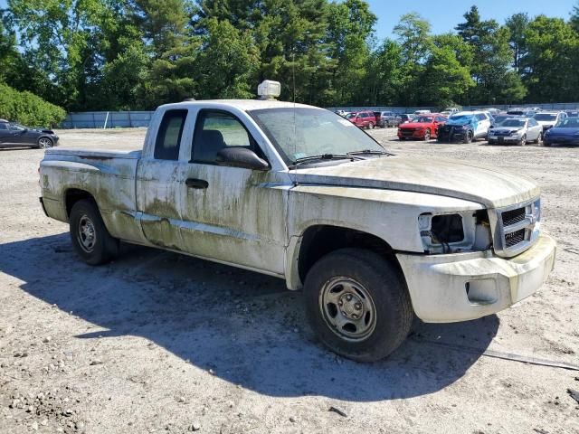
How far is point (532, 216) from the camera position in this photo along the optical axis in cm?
376

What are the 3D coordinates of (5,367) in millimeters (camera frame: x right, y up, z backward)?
(-2101, -1116, -3703)

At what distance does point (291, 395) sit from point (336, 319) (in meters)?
0.70

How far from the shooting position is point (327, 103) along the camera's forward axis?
71562mm

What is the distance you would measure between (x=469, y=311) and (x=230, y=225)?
208 cm

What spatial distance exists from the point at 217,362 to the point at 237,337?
0.40 m

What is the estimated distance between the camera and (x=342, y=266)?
11.8 ft

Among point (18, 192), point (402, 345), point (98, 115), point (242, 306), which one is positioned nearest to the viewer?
point (402, 345)

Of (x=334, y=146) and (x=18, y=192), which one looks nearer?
(x=334, y=146)

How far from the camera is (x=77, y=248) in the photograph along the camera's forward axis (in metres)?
6.17

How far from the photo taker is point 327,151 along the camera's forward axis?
14.5 ft

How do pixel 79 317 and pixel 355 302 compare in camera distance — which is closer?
pixel 355 302

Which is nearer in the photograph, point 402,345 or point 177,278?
point 402,345

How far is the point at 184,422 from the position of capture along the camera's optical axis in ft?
9.95

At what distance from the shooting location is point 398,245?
331 centimetres

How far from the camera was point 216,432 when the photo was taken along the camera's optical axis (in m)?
2.93

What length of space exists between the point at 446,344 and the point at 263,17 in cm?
6472

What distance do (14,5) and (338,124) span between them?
61.4m

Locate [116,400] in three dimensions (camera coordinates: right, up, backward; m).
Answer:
(-1.14, -1.20, -3.28)

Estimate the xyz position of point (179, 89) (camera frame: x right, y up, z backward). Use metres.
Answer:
(-11.88, 13.74, -54.03)

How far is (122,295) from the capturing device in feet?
16.7

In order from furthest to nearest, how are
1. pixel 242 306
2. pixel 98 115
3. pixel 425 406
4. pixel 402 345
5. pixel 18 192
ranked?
1. pixel 98 115
2. pixel 18 192
3. pixel 242 306
4. pixel 402 345
5. pixel 425 406

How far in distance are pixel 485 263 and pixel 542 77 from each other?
8533 cm
